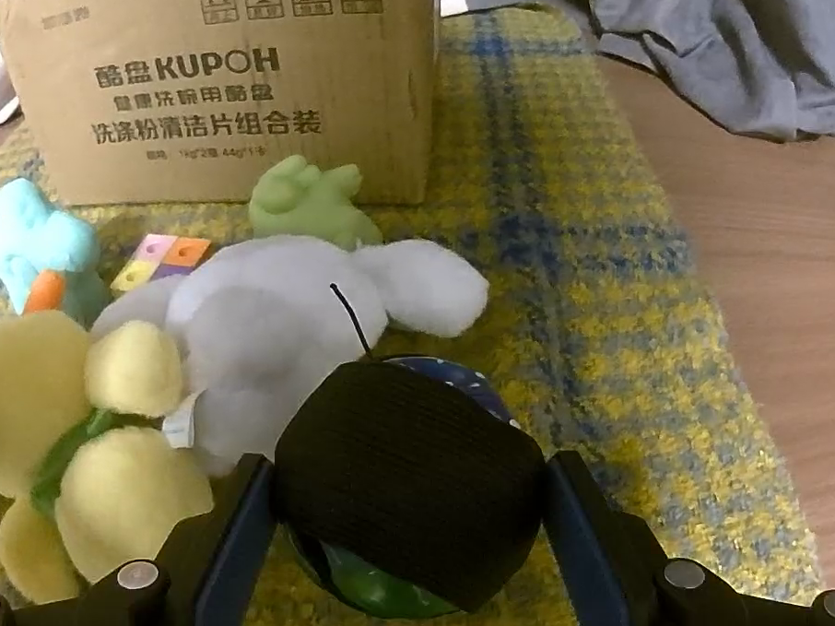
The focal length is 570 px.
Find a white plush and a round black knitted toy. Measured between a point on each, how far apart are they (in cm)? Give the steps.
White plush: at (259, 322), depth ≈ 16.4 cm
Round black knitted toy: at (392, 467), depth ≈ 10.2 cm
Difference in the image plane ≈ 4.8 cm
Depth difference = 16.4 − 10.2 = 6.2 cm
Straight-line distance = √(difference in the image plane² + depth difference²) = √(4.8² + 6.2²) = 7.8 cm
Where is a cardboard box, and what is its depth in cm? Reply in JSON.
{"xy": [177, 55], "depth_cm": 23.3}
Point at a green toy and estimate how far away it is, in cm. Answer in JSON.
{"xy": [299, 197], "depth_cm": 23.6}
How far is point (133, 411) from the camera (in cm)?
15.3
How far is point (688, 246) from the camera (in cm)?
26.4
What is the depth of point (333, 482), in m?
0.102
